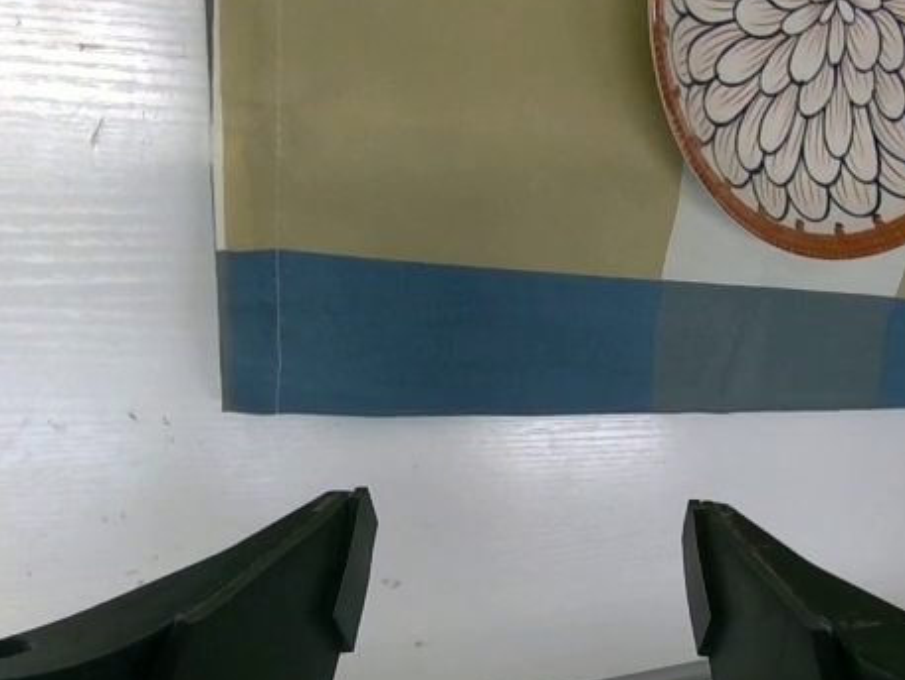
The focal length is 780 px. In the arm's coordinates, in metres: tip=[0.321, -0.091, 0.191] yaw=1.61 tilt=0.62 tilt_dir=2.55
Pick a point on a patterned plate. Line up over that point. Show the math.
Patterned plate: pixel (852, 88)
Going straight down, the gripper lands at: (366, 310)
Gap right in the image ≈ 0.213 m
Gap up in the image ≈ 0.081 m
Image right, in the arm's axes = (cos(yaw), sin(yaw)) = (cos(1.61), sin(1.61)) = (-0.039, 0.999)
Image up, in the arm's axes = (-sin(yaw), cos(yaw)) = (-0.999, -0.039)
Move = gap right × image right + gap up × image up = 0.213 × (-0.039, 0.999) + 0.081 × (-0.999, -0.039) = (-0.089, 0.210) m
Target = tip + move = (0.321, -0.091) + (-0.089, 0.210) = (0.232, 0.119) m
Distance to move = √((-0.089)² + 0.210²) = 0.228 m
Already lined up (within 0.02 m)? 0.228 ≥ 0.02, so no
